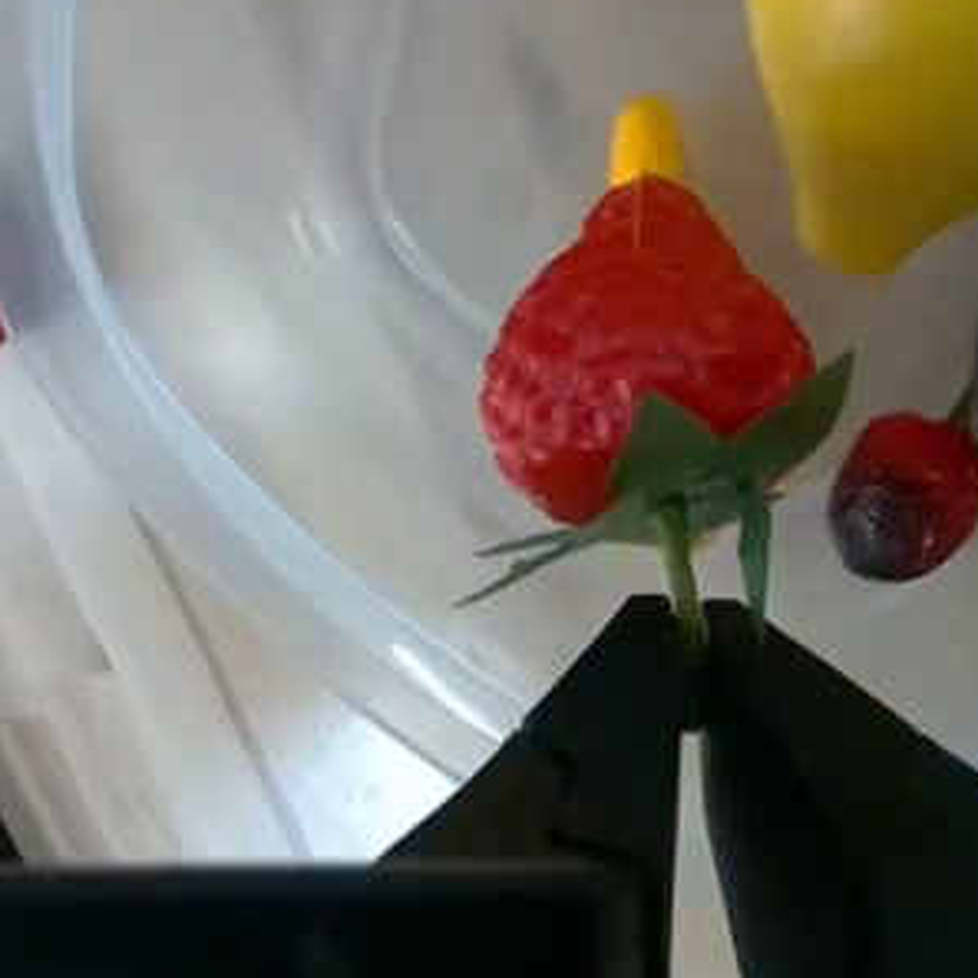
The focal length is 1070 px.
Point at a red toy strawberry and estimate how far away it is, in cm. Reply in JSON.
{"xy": [662, 401], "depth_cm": 9.0}
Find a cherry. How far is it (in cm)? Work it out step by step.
Position in the image: (920, 467)
Endpoints: (898, 416), (925, 572)
Apparent size = sqrt((925 - 898)**2 + (572 - 416)**2) = 158 px
Actual size ~ 2.0 cm
Depth = focal length * actual size / apparent size = 1070 * 2.0 / 158 = 13.5 cm
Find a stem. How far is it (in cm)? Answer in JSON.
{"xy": [669, 513], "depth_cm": 9.2}
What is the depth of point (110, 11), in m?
0.200
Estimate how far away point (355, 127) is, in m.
0.182
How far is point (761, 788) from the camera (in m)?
0.077
